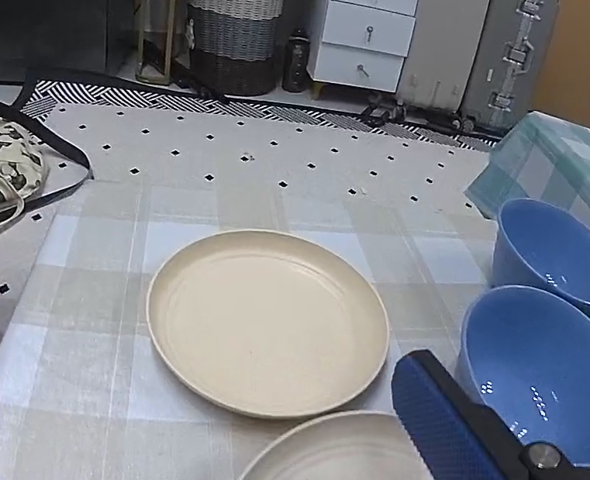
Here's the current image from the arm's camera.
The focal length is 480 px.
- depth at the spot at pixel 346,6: 5.1 ft
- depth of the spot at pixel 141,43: 5.7 ft
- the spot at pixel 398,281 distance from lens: 1.6 ft
